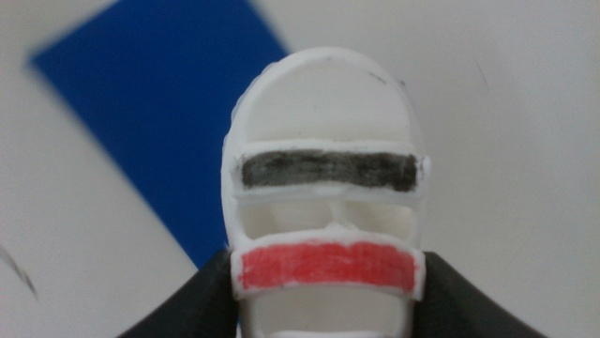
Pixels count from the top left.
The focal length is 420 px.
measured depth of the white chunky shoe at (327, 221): 0.100m.
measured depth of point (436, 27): 0.228m.
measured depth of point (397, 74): 0.226m.
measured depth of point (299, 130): 0.103m.
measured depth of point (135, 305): 0.207m.
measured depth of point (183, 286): 0.093m.
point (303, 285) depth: 0.093m.
